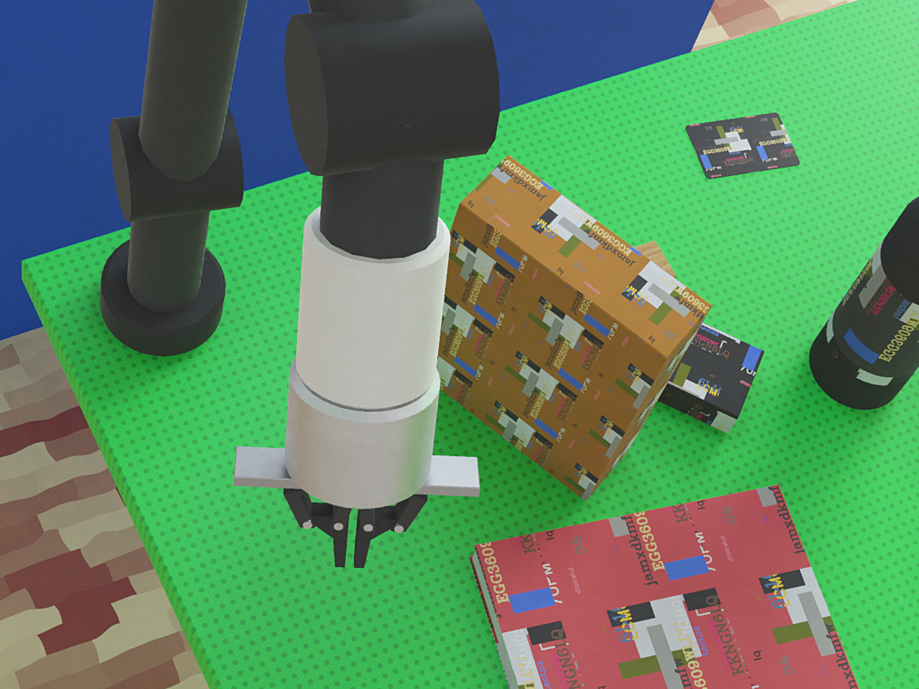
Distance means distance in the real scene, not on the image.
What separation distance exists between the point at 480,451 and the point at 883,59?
0.544m

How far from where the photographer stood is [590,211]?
153.1 centimetres

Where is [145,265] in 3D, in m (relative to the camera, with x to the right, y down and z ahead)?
(-0.216, -0.054, 1.328)

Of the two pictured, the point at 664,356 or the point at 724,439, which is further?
the point at 724,439

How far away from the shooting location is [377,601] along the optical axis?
4.374ft

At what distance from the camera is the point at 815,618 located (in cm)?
136.6

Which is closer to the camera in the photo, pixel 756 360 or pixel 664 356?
pixel 664 356

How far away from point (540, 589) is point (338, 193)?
57.7 cm

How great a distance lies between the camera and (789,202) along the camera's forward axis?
157.2 centimetres

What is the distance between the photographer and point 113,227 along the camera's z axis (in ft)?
6.645

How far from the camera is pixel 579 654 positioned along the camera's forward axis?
131.9 cm

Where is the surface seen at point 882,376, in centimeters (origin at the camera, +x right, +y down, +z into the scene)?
(31.5, 2.4, 144.0)

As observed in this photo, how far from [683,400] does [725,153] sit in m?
0.250

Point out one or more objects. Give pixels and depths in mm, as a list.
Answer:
- box (557,327): 1273 mm

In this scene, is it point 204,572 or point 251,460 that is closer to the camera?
point 251,460

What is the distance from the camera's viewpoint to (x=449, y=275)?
51.72 inches

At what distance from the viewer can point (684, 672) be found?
1327 millimetres

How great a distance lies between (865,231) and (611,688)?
1.557ft
